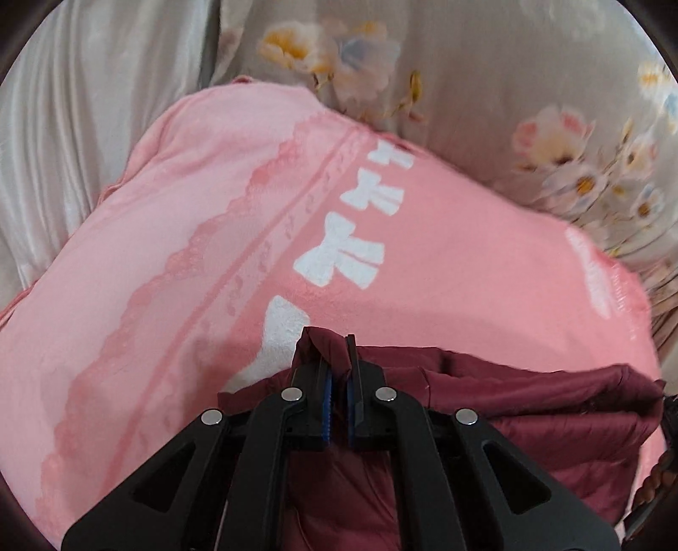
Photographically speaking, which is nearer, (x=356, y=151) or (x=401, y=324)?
(x=401, y=324)

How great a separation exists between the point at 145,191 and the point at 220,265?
0.189m

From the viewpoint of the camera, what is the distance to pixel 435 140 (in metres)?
0.491

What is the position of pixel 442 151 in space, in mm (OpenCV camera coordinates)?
(234, -280, 509)

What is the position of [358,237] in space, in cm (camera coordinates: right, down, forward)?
(2.4, -4.8, 32.7)

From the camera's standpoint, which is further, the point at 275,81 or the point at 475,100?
the point at 275,81

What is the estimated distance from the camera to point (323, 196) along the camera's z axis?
36.3 cm

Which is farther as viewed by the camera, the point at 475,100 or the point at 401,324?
the point at 475,100

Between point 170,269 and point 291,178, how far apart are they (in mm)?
217

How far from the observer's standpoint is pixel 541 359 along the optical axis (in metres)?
0.261

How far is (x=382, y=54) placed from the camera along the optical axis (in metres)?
0.357

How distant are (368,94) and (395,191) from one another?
0.804 feet

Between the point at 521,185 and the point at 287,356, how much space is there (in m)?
0.611

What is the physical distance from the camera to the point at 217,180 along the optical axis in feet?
1.064

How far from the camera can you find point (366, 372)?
89 millimetres

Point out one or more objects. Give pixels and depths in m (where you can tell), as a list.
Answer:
- dark maroon padded garment (530, 407)
- pink blanket (212, 254): 0.261 m

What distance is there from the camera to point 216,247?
0.880ft

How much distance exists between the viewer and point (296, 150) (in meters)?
0.366
